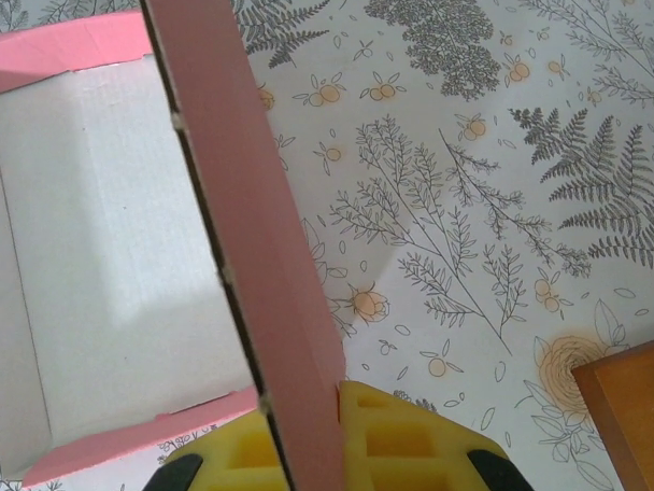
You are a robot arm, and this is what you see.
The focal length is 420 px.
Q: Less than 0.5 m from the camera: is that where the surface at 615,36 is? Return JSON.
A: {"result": true}
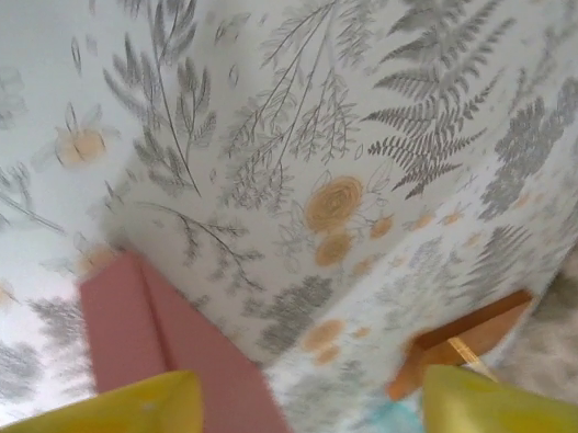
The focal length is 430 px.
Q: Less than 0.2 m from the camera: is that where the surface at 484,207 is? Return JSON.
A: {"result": false}
